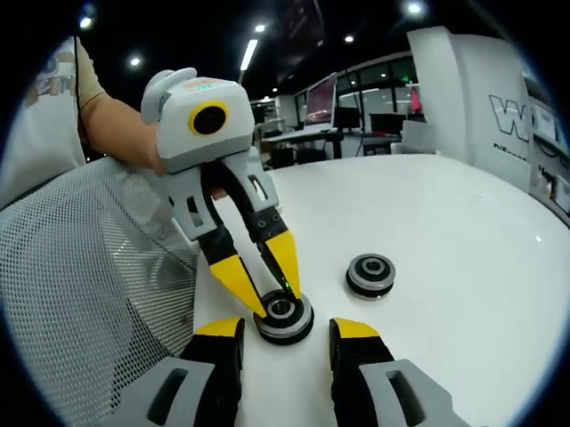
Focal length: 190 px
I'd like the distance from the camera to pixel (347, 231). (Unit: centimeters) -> About 22.8 centimeters.
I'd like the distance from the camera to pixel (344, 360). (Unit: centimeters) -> About 6.2 centimeters.
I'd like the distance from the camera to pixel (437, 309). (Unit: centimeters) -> About 10.7 centimeters.
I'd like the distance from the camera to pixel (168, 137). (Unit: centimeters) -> About 9.5 centimeters.
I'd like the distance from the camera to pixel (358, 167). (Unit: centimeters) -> About 51.6 centimeters.
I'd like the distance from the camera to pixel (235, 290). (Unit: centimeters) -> About 11.1 centimeters.
